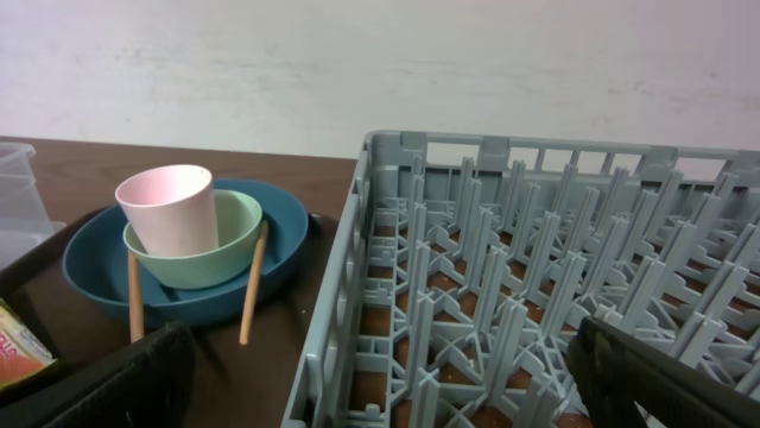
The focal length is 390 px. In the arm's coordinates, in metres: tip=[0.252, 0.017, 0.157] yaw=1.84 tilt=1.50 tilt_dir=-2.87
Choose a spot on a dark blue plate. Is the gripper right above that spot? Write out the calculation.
Dark blue plate: at (96, 250)
Where the gripper would land: below the image
Error right in the image: about -0.251 m
Error up in the image: about 0.214 m
Image right, in the arm's axes = (cos(yaw), sin(yaw)) = (cos(1.84), sin(1.84)) = (-0.266, 0.964)
Image up, in the arm's axes = (-sin(yaw), cos(yaw)) = (-0.964, -0.266)
Move = error right * image right + error up * image up = -0.251 * (-0.266, 0.964) + 0.214 * (-0.964, -0.266) = (-0.140, -0.299) m
New position = tip + move = (0.252, 0.017) + (-0.140, -0.299) = (0.112, -0.282) m
Length of the move = sqrt((-0.140)^2 + (-0.299)^2) = 0.330 m
Lined up (within 0.02 m)? 0.330 >= 0.02, so no
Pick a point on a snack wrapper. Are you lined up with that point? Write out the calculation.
Snack wrapper: at (27, 358)
Where the gripper would land: below the image
Error right in the image: about -0.249 m
Error up in the image: about 0.120 m
Image right, in the arm's axes = (cos(yaw), sin(yaw)) = (cos(1.84), sin(1.84)) = (-0.266, 0.964)
Image up, in the arm's axes = (-sin(yaw), cos(yaw)) = (-0.964, -0.266)
Move = error right * image right + error up * image up = -0.249 * (-0.266, 0.964) + 0.120 * (-0.964, -0.266) = (-0.049, -0.272) m
New position = tip + move = (0.252, 0.017) + (-0.049, -0.272) = (0.203, -0.255) m
Length of the move = sqrt((-0.049)^2 + (-0.272)^2) = 0.276 m
Lined up (within 0.02 m)? 0.276 >= 0.02, so no
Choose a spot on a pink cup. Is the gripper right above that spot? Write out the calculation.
Pink cup: at (183, 215)
Where the gripper would land: below the image
Error right in the image: about -0.156 m
Error up in the image: about 0.200 m
Image right, in the arm's axes = (cos(yaw), sin(yaw)) = (cos(1.84), sin(1.84)) = (-0.266, 0.964)
Image up, in the arm's axes = (-sin(yaw), cos(yaw)) = (-0.964, -0.266)
Move = error right * image right + error up * image up = -0.156 * (-0.266, 0.964) + 0.200 * (-0.964, -0.266) = (-0.151, -0.204) m
New position = tip + move = (0.252, 0.017) + (-0.151, -0.204) = (0.101, -0.187) m
Length of the move = sqrt((-0.151)^2 + (-0.204)^2) = 0.254 m
Lined up (within 0.02 m)? 0.254 >= 0.02, so no
